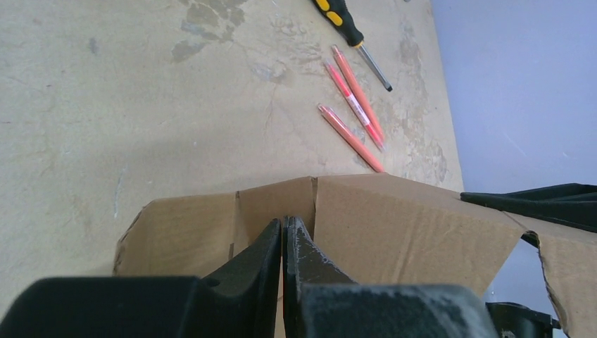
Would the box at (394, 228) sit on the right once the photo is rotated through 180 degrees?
no

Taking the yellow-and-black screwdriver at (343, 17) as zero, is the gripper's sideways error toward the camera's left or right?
left

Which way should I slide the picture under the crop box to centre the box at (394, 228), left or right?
left

